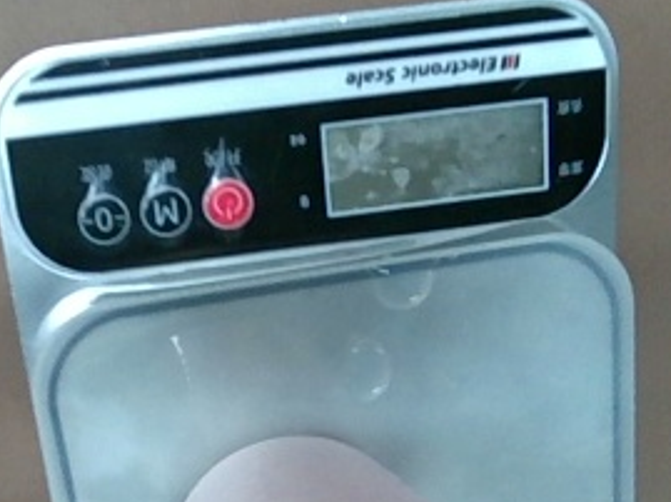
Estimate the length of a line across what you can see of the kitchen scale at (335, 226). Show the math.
True span: about 14.5 cm
Opposite edges: (34, 400), (631, 358)
Span in the image = sqrt((631 - 34)^2 + (400 - 358)^2) = 598 px
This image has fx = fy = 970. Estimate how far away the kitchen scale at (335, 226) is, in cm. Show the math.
Depth = focal length * true span / span in the image = 970 * 14.5 / 598 = 23.5 cm
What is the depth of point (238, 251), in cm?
23.2
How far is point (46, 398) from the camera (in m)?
0.225
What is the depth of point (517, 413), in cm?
23.8
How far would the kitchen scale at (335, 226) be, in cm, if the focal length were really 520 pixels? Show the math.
Depth = focal length * true span / span in the image = 520 * 14.5 / 598 = 12.6 cm
